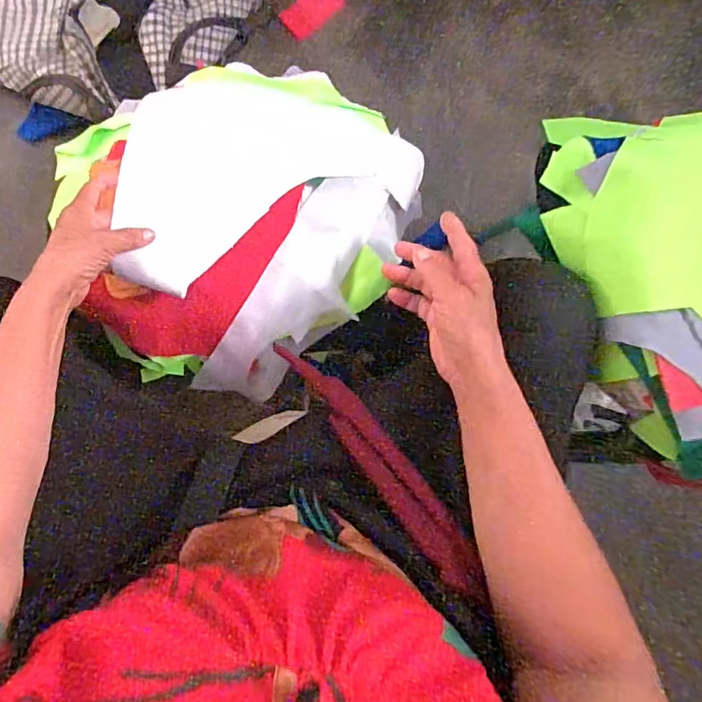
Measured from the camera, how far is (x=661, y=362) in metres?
0.494

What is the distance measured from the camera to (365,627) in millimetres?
319

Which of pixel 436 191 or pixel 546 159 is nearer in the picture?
pixel 546 159

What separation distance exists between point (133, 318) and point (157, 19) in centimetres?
58.2

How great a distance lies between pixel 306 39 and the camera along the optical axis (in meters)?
0.996

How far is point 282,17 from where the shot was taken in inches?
38.60

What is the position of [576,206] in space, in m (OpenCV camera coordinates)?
(0.207, -0.144, 0.533)

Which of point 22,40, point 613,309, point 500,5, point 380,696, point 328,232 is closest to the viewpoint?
point 380,696

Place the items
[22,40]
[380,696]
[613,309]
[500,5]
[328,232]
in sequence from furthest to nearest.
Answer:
[500,5]
[22,40]
[328,232]
[613,309]
[380,696]

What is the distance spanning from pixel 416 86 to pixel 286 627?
0.981 metres

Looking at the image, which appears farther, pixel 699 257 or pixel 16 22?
pixel 16 22

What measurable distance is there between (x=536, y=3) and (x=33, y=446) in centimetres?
112.9

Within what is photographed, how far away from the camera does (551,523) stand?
1.415 feet

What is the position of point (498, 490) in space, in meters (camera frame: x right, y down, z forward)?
(0.104, 0.097, 0.446)

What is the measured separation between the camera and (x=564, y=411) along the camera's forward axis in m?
0.553

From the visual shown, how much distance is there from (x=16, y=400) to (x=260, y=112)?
40.9cm

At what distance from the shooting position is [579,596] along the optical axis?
1.348 feet

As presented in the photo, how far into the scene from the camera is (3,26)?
79.9cm

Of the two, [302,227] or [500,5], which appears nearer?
[302,227]

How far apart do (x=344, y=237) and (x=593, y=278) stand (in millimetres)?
237

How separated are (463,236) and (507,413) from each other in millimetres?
159

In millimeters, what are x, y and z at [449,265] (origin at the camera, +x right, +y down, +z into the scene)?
(79, -78, 466)

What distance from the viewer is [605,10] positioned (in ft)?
3.307
